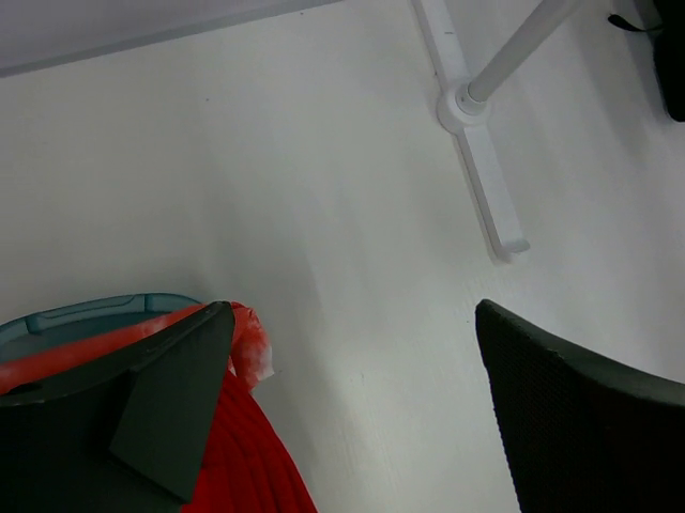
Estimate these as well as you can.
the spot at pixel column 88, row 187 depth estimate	45.2 centimetres
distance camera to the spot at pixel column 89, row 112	46.3 centimetres
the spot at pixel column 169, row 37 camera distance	48.1 centimetres
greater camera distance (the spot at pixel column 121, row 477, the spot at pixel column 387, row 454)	The spot at pixel column 387, row 454
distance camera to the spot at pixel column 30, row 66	46.8 centimetres
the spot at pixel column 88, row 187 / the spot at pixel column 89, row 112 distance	8.7 centimetres
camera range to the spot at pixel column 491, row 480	43.5 centimetres
